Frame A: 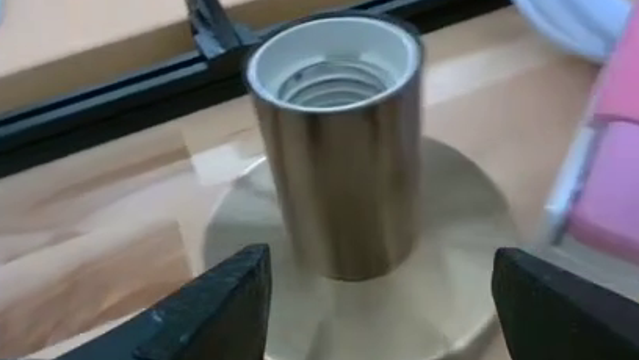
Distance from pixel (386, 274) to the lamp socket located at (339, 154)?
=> Around 55mm
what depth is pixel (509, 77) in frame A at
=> Around 223mm
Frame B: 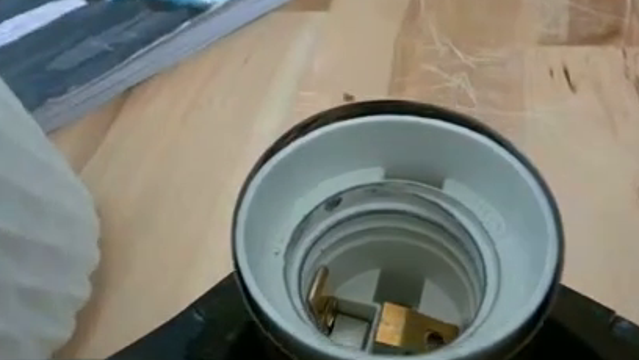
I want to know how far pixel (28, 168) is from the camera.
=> Around 127mm
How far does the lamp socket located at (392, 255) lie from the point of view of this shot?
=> Around 88mm
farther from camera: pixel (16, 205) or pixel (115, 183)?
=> Pixel (115, 183)
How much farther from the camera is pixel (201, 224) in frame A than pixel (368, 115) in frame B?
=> 104mm
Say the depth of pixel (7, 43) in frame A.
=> Around 297mm
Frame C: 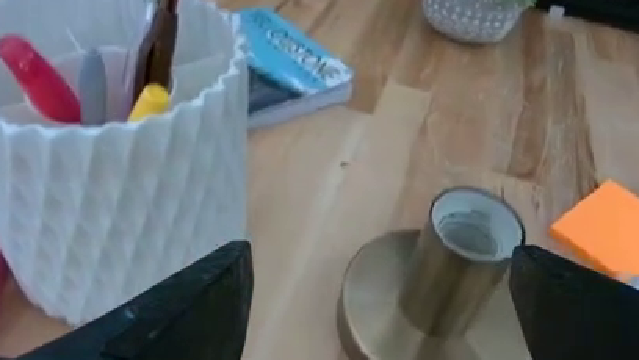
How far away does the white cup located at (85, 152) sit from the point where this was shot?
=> Around 159mm
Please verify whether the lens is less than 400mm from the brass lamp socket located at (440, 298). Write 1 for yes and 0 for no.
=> 1
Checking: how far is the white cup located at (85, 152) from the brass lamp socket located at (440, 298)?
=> Around 156mm
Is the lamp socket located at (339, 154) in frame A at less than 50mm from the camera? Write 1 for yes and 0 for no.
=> 0
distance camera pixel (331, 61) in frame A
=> Around 122mm
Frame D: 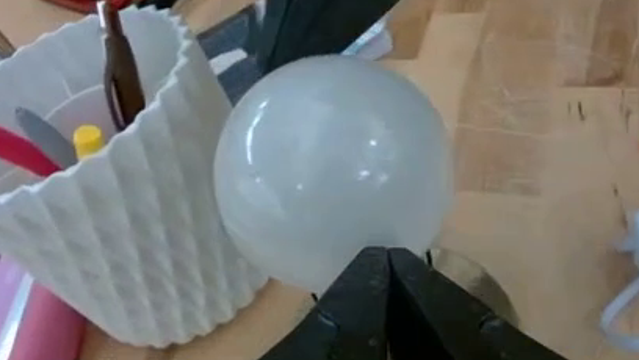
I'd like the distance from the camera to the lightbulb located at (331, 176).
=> Around 109mm
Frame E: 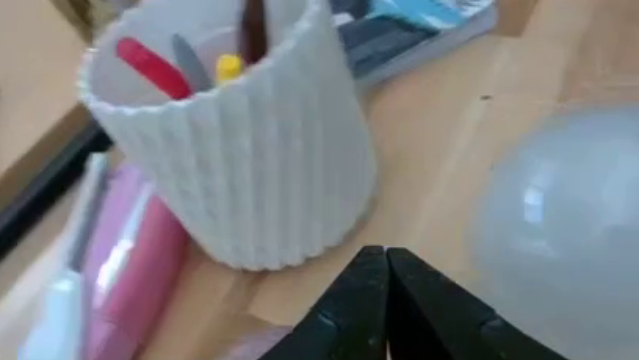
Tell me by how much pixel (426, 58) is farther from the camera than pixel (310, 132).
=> Around 138mm
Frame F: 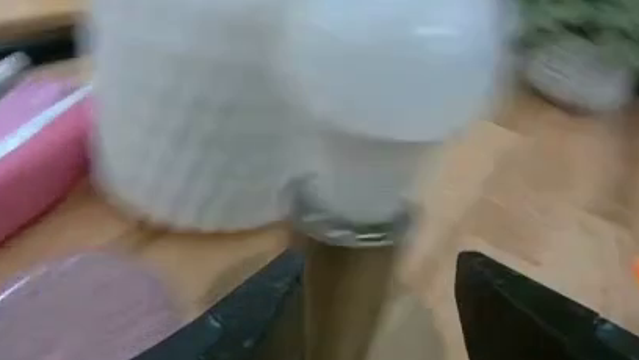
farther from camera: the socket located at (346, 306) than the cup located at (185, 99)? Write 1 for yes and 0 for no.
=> 0
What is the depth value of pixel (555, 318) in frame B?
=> Around 72mm
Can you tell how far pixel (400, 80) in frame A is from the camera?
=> Around 111mm
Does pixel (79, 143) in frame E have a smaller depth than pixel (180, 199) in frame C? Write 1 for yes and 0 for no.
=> 0
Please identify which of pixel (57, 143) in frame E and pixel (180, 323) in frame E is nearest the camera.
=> Pixel (180, 323) in frame E
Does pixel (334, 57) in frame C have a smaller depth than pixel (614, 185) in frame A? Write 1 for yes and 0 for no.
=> 0
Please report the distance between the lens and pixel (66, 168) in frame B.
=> Around 153mm
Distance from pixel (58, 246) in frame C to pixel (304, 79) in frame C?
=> Around 233mm
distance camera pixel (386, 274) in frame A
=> Around 154mm
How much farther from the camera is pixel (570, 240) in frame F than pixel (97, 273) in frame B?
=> 137mm
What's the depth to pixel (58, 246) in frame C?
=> Around 189mm
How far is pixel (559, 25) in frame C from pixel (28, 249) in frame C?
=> Around 527mm
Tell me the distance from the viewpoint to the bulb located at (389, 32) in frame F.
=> Around 105mm
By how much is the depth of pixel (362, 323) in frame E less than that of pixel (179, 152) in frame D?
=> 114mm
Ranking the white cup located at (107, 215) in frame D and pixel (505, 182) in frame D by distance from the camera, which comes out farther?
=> Pixel (505, 182) in frame D
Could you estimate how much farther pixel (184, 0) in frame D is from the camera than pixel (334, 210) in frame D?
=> Around 400mm
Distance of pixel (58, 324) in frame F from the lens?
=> Around 149mm
